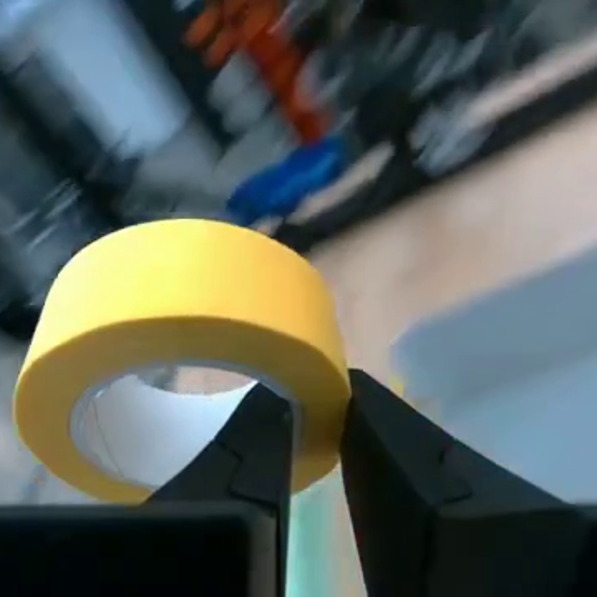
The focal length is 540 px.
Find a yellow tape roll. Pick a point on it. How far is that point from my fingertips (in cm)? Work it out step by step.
Where the fingertips would meet: at (311, 391), depth: about 10.9 cm
Yellow tape roll: at (184, 291), depth: about 7.8 cm
Forward = object depth - fingertip depth = 7.8 - 10.9 = -3.1 cm
Right of the fingertips: about -2.1 cm
Down from the fingertips: about -2.0 cm
Straight-line distance = sqrt(forward^2 + right^2 + down^2) = sqrt((-3.1)^2 + (-2.1)^2 + (-2.0)^2) = 4.2 cm
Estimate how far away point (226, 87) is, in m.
2.697
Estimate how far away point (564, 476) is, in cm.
30.4
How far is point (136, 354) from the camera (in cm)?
7.9
